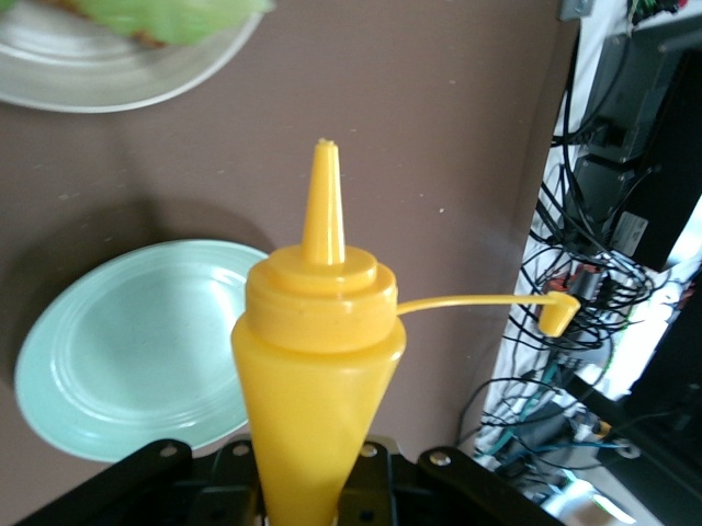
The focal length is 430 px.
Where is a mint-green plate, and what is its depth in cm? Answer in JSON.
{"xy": [125, 364], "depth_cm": 30.5}
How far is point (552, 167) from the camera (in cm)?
48.0
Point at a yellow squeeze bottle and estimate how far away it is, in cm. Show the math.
Location: (318, 336)
Endpoints: (245, 310), (392, 371)
Span in the image = √((392 - 245)² + (371 - 310)²) = 159 px
Real span ≈ 3.5 cm
Distance from the camera = focal length · real span / span in the image = 430 · 3.5 / 159 = 9.5 cm
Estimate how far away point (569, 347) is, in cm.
70.0
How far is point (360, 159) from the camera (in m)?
0.335
